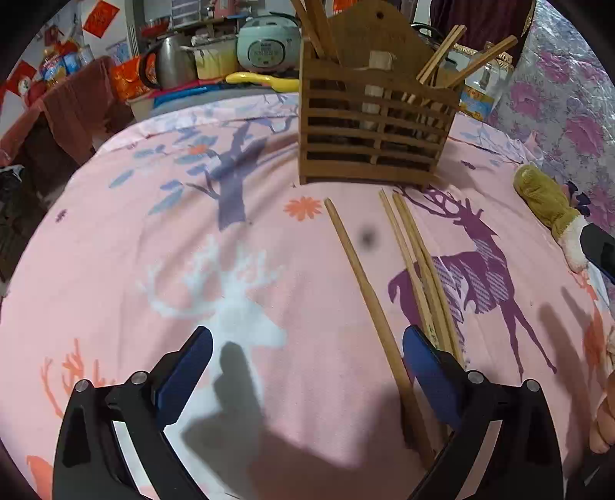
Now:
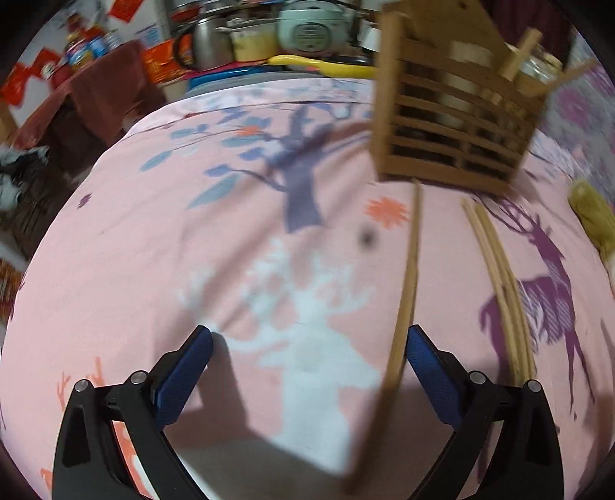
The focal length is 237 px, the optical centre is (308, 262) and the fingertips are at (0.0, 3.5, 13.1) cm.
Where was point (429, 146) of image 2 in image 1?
[343, 148]
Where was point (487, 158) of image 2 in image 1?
[404, 152]
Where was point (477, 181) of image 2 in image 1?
[396, 174]
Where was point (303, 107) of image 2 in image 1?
[247, 124]
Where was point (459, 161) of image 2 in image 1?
[374, 158]
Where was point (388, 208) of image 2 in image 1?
[304, 205]
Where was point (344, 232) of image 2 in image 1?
[263, 226]
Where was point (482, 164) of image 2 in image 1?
[400, 158]
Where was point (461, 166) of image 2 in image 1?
[376, 162]
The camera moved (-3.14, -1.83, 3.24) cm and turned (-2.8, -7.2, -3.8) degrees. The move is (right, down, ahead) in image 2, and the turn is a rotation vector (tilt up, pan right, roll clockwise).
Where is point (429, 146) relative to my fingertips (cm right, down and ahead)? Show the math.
Same point in image 1: (343, 148)
Lens distortion: too large to triangulate
Depth by eye ≈ 14.7 cm
Right of the camera ≈ 9.2 cm
Down from the camera ≈ -8.7 cm
From the fingertips = (right, down, depth) − fingertips = (9.2, -8.7, 14.7) − (0.0, 3.5, 13.1) = (9.2, -12.2, 1.6) cm
Between the fingers? no
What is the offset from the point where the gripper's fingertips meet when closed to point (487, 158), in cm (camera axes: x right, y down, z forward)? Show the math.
Same point in image 1: (404, 152)
Lens distortion: too large to triangulate
Depth by eye ≈ 14.3 cm
Right of the camera ≈ 15.1 cm
Down from the camera ≈ -8.8 cm
From the fingertips = (right, down, depth) − fingertips = (15.1, -8.8, 14.3) − (0.0, 3.5, 13.1) = (15.1, -12.3, 1.2) cm
Between the fingers? no
